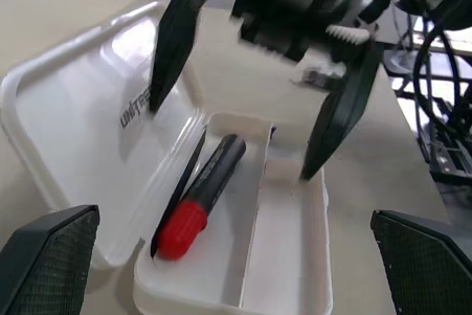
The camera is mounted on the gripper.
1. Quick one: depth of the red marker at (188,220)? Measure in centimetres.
22.1 centimetres
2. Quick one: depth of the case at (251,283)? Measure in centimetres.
20.3 centimetres
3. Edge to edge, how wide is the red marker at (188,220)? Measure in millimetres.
18 millimetres
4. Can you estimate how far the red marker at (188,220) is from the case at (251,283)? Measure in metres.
0.047 metres
